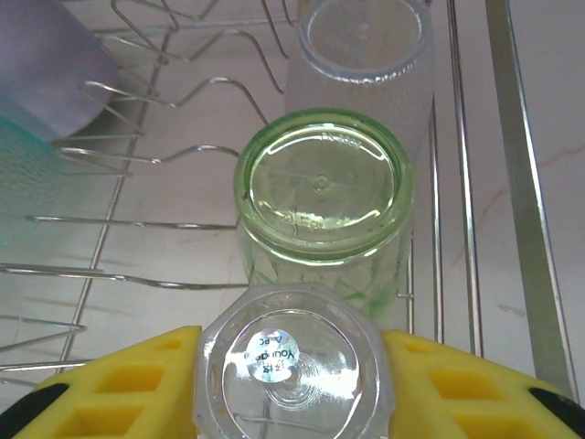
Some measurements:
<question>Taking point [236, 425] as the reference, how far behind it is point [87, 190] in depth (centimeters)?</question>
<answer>Roughly 17.3 cm.</answer>
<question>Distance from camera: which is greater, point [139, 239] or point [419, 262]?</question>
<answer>Point [139, 239] is farther.</answer>
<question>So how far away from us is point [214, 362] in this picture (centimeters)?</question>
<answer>Maybe 7.9 cm.</answer>
